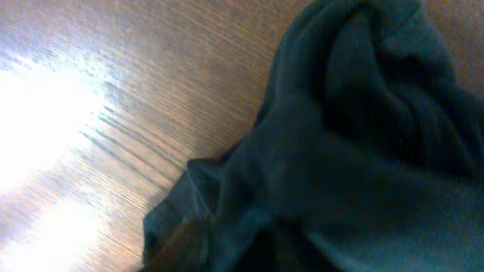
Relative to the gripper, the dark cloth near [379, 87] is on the right.
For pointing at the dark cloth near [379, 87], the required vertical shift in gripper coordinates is up.
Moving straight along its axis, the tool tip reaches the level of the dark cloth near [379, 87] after 0.022 meters.
